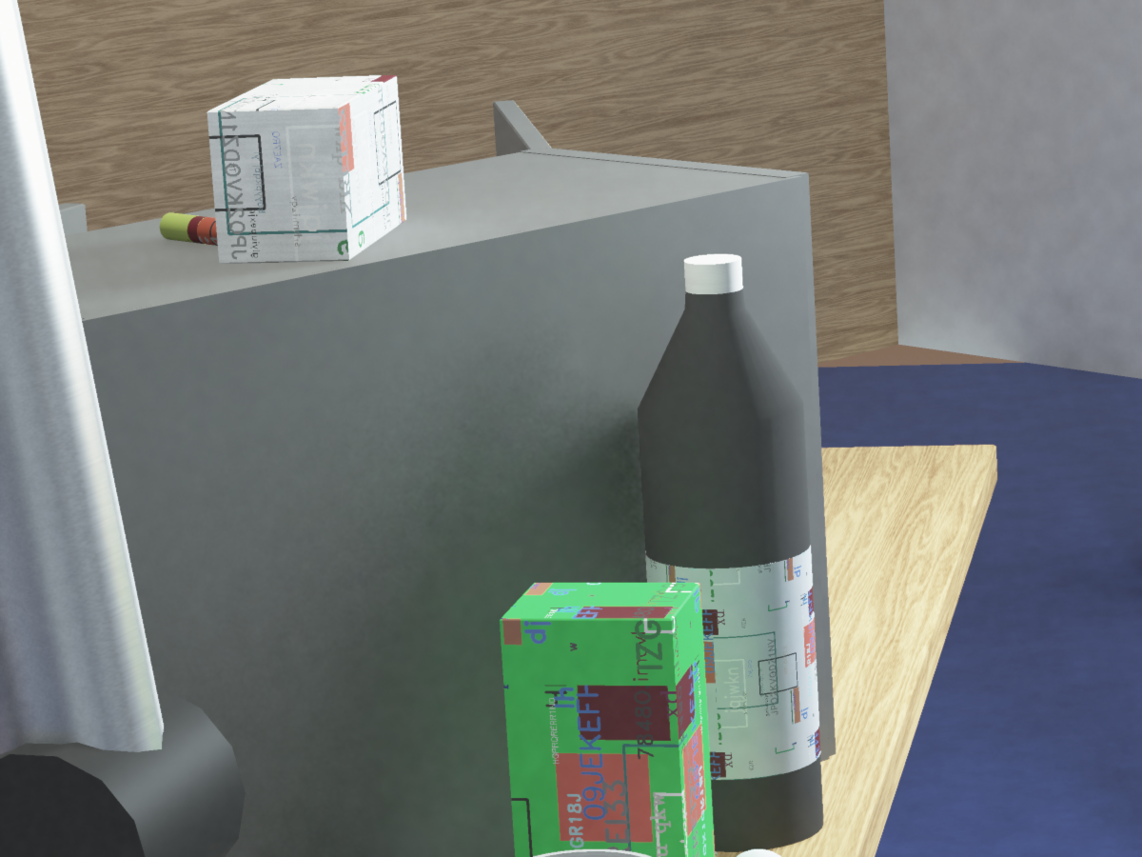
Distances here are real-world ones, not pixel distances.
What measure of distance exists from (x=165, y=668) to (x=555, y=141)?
422.3 centimetres

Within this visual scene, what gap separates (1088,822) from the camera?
4050 millimetres

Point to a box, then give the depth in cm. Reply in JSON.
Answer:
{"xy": [306, 169], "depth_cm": 194.7}

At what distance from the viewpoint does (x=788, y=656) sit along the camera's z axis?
204.5 cm

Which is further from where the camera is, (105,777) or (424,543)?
(424,543)

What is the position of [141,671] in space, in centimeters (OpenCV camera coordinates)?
(-18.9, 10.7, 171.0)

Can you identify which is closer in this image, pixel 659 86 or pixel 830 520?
pixel 830 520

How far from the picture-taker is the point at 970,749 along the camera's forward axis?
432.4 centimetres

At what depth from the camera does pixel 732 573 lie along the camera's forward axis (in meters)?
2.025

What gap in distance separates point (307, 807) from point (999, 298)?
457.9cm

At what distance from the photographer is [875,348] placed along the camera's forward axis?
660.0 cm

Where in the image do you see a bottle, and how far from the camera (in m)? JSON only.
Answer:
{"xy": [738, 553], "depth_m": 2.023}

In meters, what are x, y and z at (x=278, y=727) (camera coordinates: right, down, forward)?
(-0.146, 0.149, 1.939)

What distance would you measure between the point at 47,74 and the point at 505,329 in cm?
352.1

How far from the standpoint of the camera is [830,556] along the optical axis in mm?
2671

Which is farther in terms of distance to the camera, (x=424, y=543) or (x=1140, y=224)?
(x=1140, y=224)

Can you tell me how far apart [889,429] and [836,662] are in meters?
3.584

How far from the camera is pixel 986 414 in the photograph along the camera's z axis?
6041 mm

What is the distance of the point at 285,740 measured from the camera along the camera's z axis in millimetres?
1943
